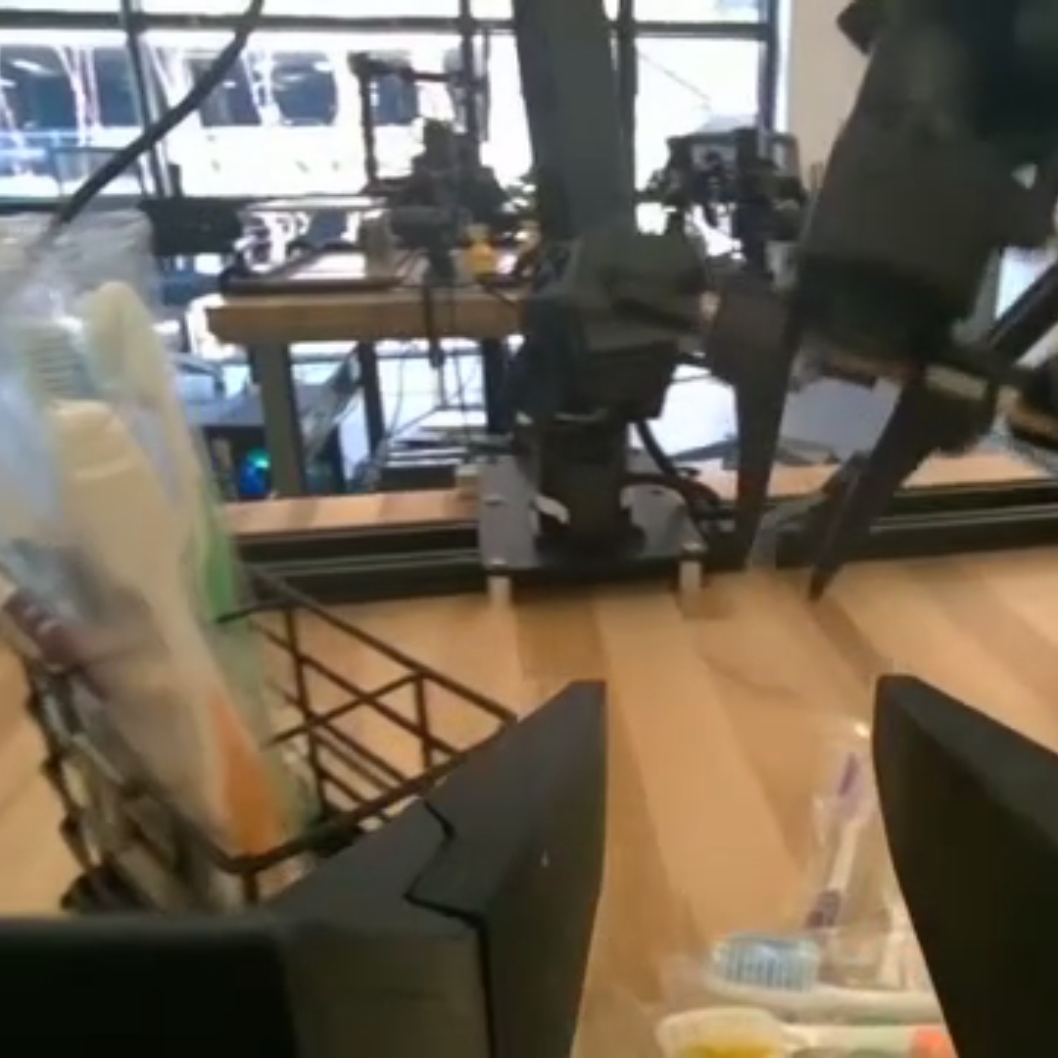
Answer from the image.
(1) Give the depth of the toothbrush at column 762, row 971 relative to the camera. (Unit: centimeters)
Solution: 25.9 cm
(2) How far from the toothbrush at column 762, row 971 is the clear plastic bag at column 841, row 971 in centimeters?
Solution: 3.6 cm
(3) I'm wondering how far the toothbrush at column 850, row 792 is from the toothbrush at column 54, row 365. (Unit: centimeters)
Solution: 29.9 cm
